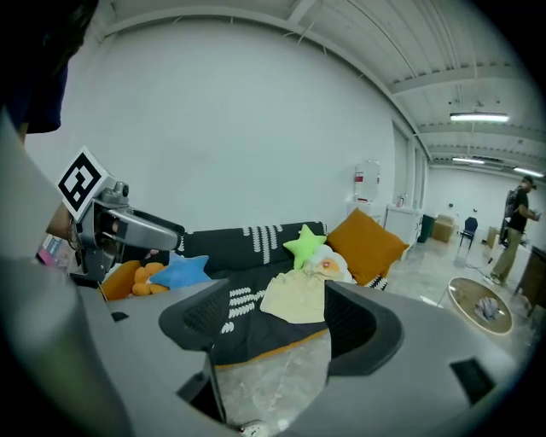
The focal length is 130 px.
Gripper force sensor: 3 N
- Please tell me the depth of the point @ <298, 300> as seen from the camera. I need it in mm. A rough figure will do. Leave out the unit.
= 593
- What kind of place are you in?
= A large, white-walled indoor space
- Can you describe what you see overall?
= I see a dark couch or seat against a white wall, with cushions, plush toys and a pale yellow cloth on it. A gripper with a black-and-white square marker is on the left, and parts of my own gripper fill the foreground. On the right, a person stands in the background near a round table.
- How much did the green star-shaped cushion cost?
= Can't tell its price from the photo
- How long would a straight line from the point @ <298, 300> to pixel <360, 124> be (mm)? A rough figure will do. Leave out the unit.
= 1945
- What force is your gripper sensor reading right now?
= My gripper force sensor reads 3 N.
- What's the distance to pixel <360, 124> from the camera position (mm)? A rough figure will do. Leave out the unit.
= 1210
